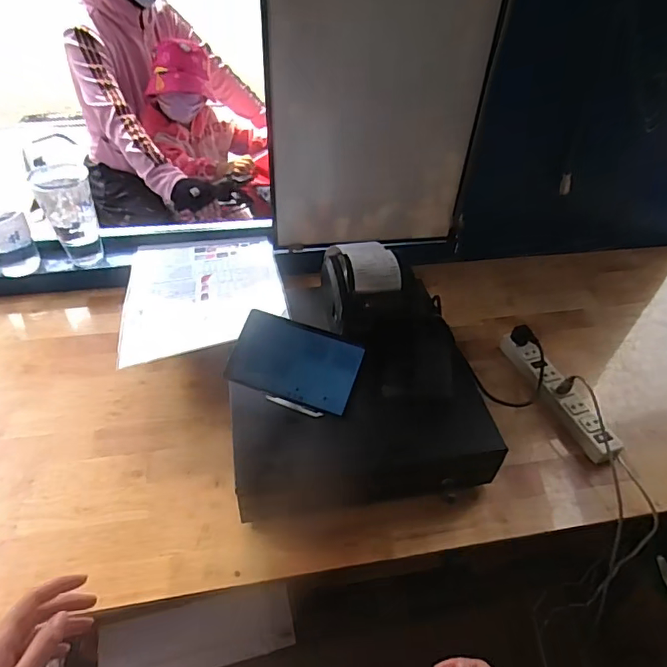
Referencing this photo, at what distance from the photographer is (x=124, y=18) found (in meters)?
1.40

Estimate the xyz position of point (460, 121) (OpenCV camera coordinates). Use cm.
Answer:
(25.6, -42.7, 99.5)

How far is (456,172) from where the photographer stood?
3.480ft

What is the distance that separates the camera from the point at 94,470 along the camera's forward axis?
779 mm

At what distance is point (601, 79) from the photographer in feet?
3.23

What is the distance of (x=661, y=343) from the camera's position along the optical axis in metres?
1.05

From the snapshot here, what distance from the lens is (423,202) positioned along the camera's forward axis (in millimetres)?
1097

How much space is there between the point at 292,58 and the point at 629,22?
62.9cm

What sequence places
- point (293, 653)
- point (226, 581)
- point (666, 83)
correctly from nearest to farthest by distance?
point (226, 581) < point (666, 83) < point (293, 653)

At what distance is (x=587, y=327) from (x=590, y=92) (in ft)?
1.59

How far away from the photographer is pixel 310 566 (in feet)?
2.25

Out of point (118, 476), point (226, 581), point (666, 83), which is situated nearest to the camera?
point (226, 581)

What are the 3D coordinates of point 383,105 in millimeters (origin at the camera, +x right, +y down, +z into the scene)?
(99, -450, 974)

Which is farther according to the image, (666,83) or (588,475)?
(666,83)

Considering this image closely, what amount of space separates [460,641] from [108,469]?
1057 mm

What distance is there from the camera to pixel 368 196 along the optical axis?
1.08m

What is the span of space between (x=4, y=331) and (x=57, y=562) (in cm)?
60.8

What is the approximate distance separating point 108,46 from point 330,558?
1.46 metres

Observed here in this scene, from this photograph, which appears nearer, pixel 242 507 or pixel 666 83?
pixel 242 507

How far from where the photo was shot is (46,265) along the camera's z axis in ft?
3.45

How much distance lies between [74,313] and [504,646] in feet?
4.45

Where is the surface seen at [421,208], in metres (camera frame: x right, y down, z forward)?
(0.197, -0.279, 1.104)

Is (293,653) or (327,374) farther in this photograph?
(293,653)
